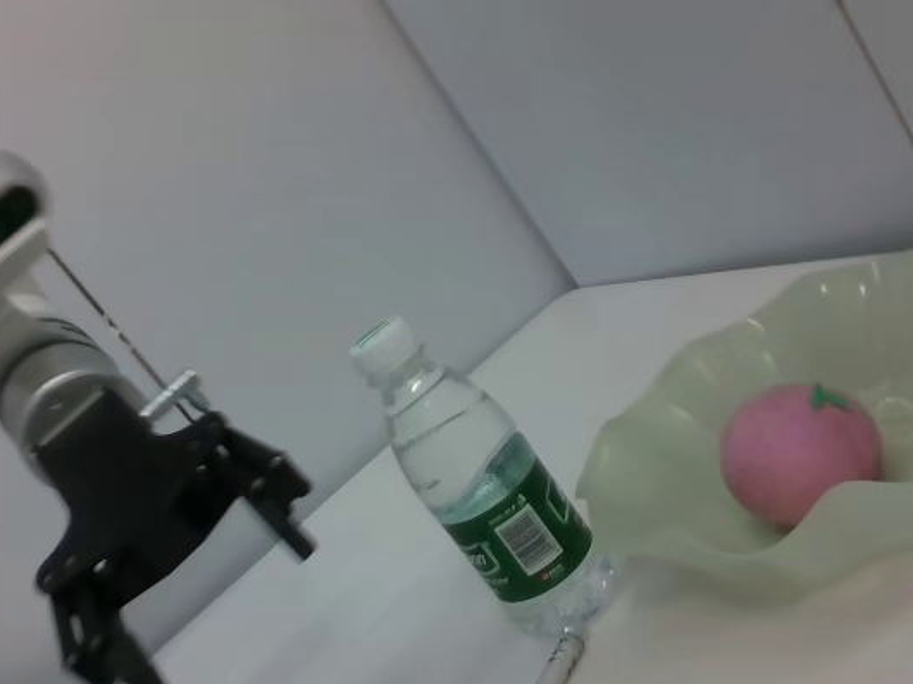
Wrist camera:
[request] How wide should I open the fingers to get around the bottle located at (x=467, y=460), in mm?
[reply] 57
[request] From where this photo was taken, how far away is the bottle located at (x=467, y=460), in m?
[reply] 0.490
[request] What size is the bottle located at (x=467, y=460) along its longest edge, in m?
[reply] 0.179
